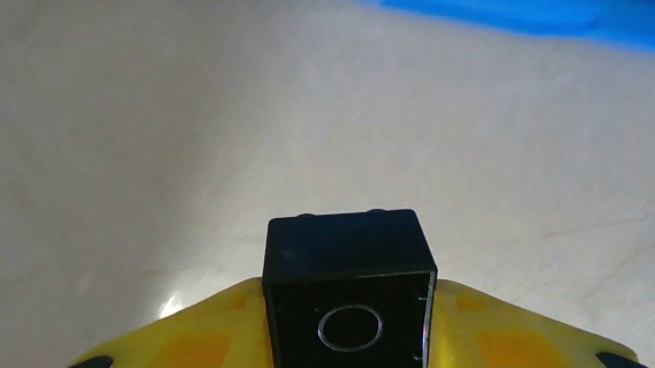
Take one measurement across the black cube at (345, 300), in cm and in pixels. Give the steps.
Physical size: about 2.9 cm
Endpoints: (266, 308), (433, 293)
Apparent size = sqrt((433 - 266)^2 + (308 - 293)^2) = 168 px
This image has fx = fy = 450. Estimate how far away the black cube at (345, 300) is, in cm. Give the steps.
Distance = focal length * physical size / apparent size = 450 * 2.9 / 168 = 7.8 cm
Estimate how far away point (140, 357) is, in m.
0.063
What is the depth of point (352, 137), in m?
0.194
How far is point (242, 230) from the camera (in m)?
0.192
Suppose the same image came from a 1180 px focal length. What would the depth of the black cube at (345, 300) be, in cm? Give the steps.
Distance = focal length * physical size / apparent size = 1180 * 2.9 / 168 = 20.4 cm
